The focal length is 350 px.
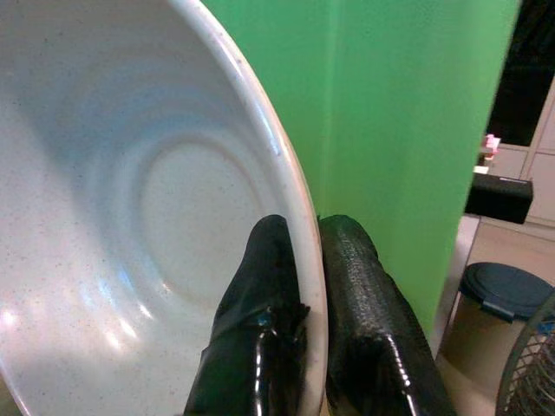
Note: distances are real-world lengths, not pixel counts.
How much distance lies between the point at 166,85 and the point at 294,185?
6.4cm

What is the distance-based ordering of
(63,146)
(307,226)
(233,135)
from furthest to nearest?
(63,146) → (233,135) → (307,226)

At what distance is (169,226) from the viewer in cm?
13.4

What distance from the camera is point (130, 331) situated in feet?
0.49

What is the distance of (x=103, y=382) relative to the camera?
14.5 cm

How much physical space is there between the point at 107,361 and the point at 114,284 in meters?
0.03

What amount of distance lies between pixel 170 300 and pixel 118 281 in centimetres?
2.6

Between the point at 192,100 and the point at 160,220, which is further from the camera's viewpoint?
the point at 160,220

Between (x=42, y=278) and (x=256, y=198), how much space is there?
0.11 metres

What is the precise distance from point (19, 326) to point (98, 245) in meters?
0.05

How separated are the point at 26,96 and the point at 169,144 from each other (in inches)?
2.19

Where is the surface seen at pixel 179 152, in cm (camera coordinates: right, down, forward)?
(-3.3, -1.8, 12.0)

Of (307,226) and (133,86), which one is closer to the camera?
(307,226)

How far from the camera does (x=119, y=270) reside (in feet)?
0.49

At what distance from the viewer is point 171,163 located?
124 mm

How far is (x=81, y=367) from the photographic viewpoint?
0.15 meters

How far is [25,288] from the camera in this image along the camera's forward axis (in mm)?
151

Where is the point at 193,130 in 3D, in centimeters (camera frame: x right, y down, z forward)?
(-2.6, -2.3, 11.1)

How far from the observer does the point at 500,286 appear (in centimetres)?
89.7

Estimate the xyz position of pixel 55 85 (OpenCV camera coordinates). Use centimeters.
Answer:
(-7.6, -4.1, 12.1)

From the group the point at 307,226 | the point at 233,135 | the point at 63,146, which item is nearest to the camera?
the point at 307,226

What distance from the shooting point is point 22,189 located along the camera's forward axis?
5.57 inches
